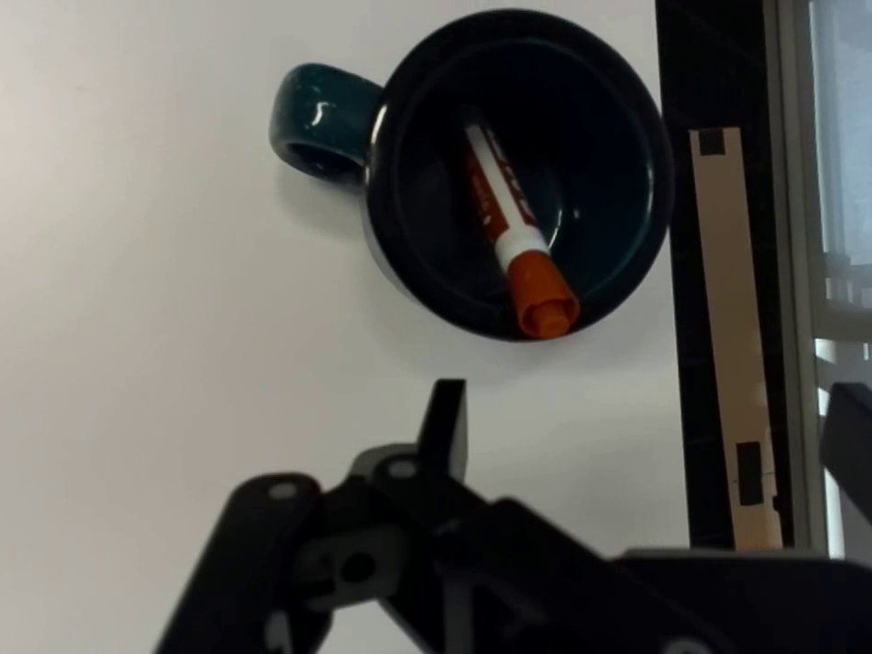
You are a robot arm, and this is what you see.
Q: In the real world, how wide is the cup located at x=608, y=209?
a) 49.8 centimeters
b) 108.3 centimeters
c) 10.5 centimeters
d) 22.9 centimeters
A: c) 10.5 centimeters
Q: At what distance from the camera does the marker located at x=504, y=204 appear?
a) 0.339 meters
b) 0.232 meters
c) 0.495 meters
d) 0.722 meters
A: b) 0.232 meters
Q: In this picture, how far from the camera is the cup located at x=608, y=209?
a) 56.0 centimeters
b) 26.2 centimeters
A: b) 26.2 centimeters
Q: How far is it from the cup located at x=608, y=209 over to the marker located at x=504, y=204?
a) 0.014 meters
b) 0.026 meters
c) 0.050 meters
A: c) 0.050 meters
